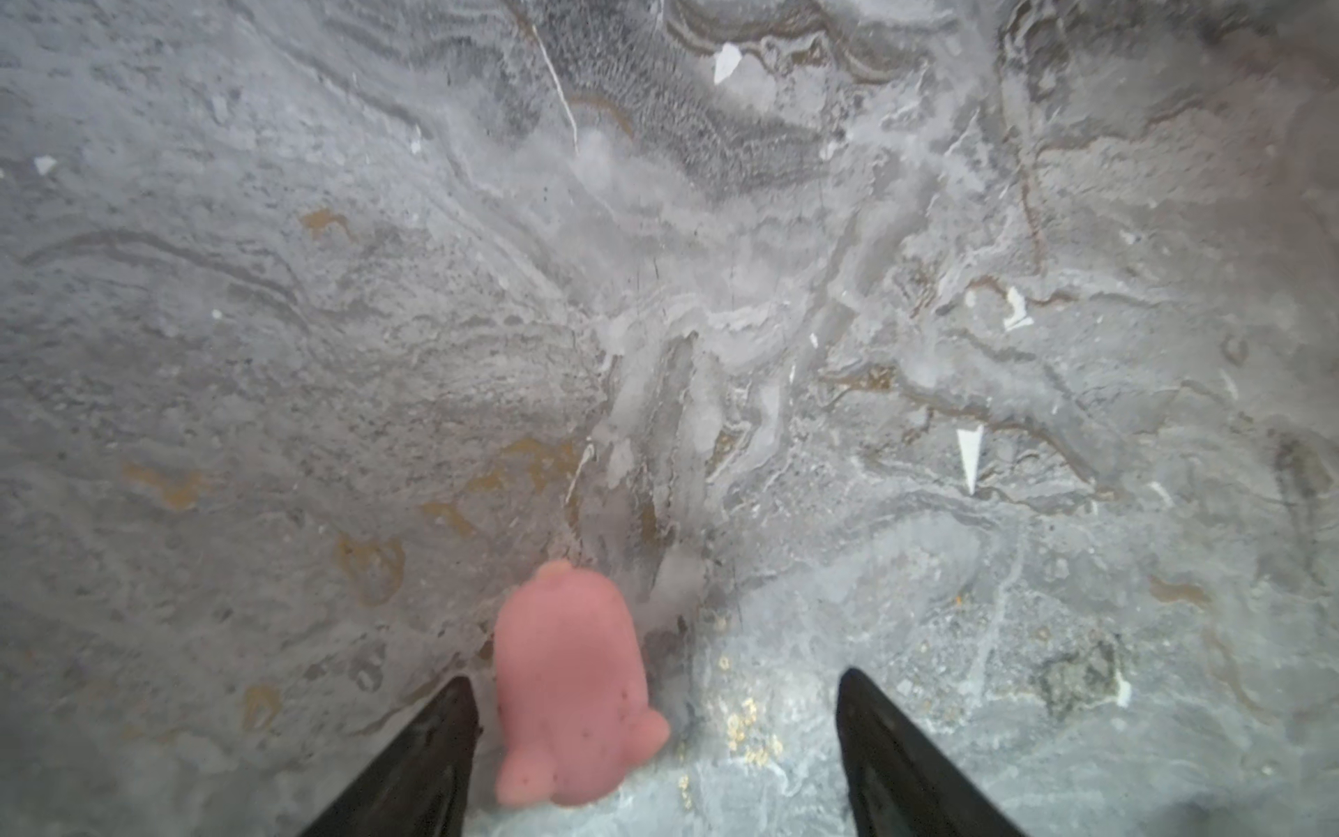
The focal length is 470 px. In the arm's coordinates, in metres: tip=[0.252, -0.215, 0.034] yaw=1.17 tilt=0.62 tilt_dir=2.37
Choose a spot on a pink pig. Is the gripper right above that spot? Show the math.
Pink pig: pixel (583, 727)
Where the gripper would land: (655, 688)
Offset right in the picture ≈ -0.016 m
Offset up in the picture ≈ -0.004 m
Picture right, in the arm's axes = (cos(yaw), sin(yaw)) = (cos(1.17), sin(1.17)) = (0.390, 0.921)
Picture up, in the arm's axes = (-sin(yaw), cos(yaw)) = (-0.921, 0.390)
Move = offset right × picture right + offset up × picture up = -0.016 × (0.390, 0.921) + (-0.004) × (-0.921, 0.390) = (-0.003, -0.016) m
Target = tip + move = (0.252, -0.215) + (-0.003, -0.016) = (0.249, -0.231) m
Distance to move = √((-0.003)² + (-0.016)²) = 0.016 m
Lined up (within 0.02 m)? 0.016 < 0.02, so yes
